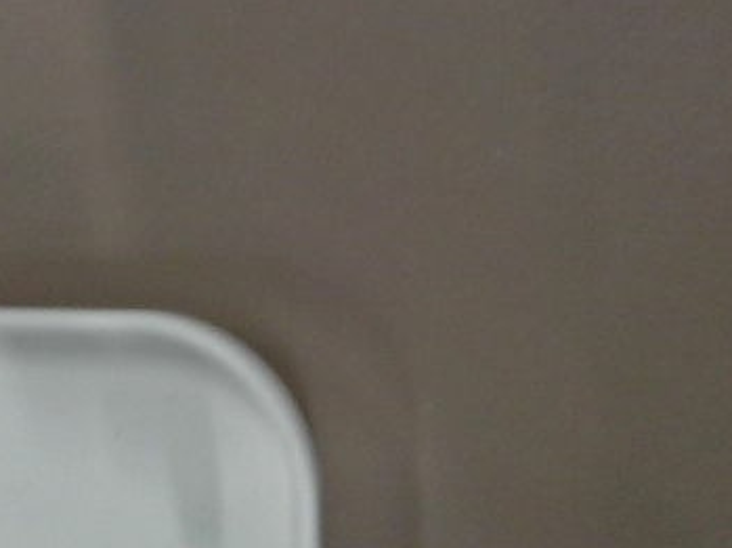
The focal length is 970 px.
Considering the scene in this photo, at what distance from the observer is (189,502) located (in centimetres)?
19.3

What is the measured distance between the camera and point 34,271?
198mm

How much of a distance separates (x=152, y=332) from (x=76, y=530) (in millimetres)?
52

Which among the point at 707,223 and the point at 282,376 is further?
the point at 282,376

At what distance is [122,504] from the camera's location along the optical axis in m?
0.198

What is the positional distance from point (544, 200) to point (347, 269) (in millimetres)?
38

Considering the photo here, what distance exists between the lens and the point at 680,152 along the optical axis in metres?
0.164

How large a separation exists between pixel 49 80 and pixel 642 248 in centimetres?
11.8

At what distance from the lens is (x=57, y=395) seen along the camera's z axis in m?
0.197

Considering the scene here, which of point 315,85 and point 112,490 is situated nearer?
point 315,85

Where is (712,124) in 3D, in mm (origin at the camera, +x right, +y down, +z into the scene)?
(58, -25, 162)

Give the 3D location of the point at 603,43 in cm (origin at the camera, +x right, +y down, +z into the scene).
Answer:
(4.0, -3.9, 16.4)

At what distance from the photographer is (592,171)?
168mm

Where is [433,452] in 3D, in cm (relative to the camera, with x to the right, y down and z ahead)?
(1.3, 3.3, 18.3)

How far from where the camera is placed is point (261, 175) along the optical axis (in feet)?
0.599

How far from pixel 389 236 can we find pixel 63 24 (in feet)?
0.252

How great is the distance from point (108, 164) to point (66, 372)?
0.043 metres

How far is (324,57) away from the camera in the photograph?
176mm

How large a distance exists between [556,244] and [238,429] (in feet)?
0.227

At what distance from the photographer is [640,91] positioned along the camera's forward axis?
0.164 m
